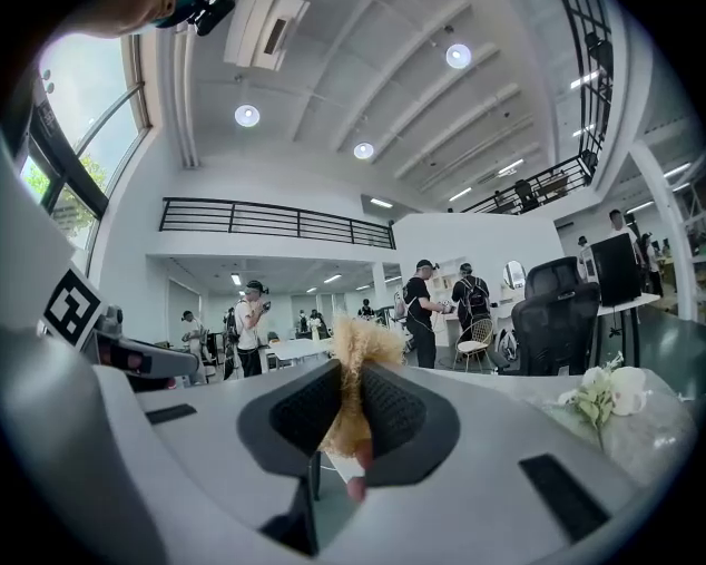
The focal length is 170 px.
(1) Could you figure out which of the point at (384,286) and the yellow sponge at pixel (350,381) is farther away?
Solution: point at (384,286)
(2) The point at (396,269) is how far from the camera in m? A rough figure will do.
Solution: 5.3
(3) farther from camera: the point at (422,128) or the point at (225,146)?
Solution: point at (422,128)
